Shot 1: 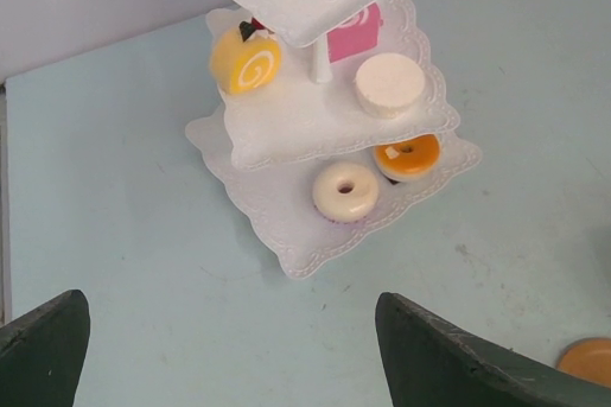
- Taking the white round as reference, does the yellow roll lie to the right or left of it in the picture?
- Left.
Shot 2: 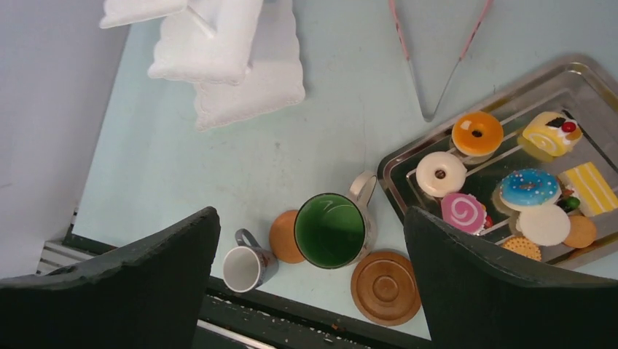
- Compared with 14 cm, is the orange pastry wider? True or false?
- False.
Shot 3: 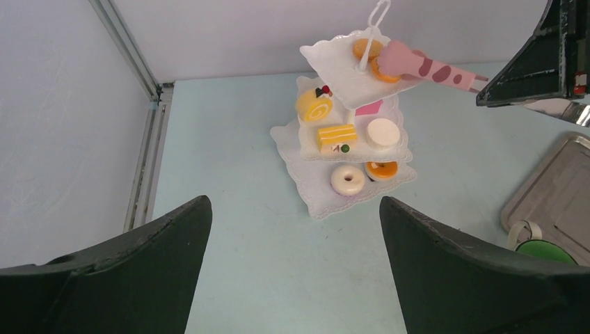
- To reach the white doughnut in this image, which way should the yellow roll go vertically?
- Down.
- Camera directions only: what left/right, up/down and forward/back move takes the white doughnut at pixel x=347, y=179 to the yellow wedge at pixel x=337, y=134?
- Left 3.5 cm, up 8.1 cm and back 10.8 cm.
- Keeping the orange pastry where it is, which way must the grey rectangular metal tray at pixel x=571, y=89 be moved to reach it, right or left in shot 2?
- Left.
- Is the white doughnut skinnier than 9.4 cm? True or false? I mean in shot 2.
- True.
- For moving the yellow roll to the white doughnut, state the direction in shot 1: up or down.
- Down.
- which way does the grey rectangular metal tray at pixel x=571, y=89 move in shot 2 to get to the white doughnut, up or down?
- Down.
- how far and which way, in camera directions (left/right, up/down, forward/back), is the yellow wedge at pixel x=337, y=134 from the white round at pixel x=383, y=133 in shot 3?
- Left 7.9 cm, down 0.3 cm and back 0.6 cm.
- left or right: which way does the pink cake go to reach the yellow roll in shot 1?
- Left.
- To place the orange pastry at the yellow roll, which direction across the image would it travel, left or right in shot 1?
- Left.
